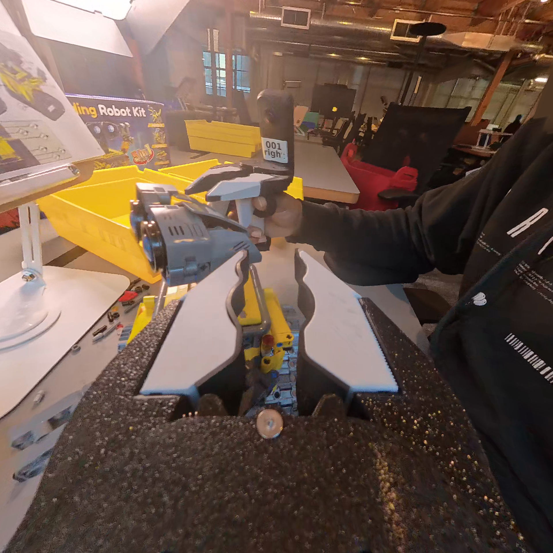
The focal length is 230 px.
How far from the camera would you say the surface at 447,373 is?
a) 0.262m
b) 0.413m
a)
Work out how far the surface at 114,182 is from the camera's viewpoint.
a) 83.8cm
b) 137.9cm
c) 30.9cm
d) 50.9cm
d)
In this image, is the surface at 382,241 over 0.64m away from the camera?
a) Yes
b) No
b)
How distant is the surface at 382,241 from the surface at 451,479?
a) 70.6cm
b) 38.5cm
b)
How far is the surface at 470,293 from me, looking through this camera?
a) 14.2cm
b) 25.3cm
b)
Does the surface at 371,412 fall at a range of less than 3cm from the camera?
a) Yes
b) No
b)
